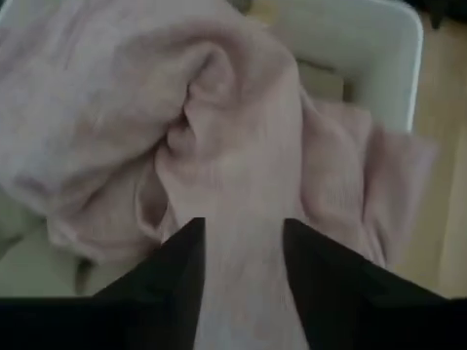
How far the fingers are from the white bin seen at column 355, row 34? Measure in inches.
8.5 in

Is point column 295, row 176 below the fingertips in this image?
no

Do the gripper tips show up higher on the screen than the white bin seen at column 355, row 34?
no

